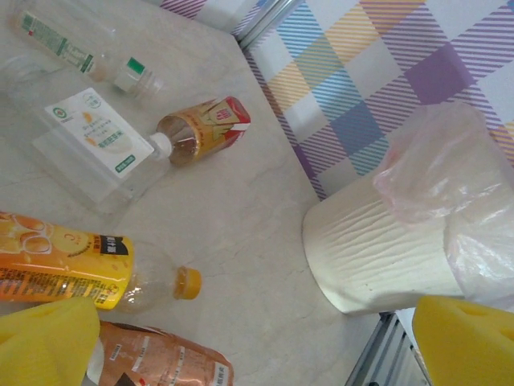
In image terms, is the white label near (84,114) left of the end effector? yes
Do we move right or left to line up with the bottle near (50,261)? My answer: left.
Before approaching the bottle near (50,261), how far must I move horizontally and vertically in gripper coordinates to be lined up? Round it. Move the gripper 14 centimeters to the left and 6 centimeters down.
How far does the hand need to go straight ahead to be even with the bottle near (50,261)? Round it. Looks like 10 centimeters.
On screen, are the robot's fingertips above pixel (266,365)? Yes.
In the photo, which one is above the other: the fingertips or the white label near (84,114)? In the photo, the white label near (84,114) is above the fingertips.
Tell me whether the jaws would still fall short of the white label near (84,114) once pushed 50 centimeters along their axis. no
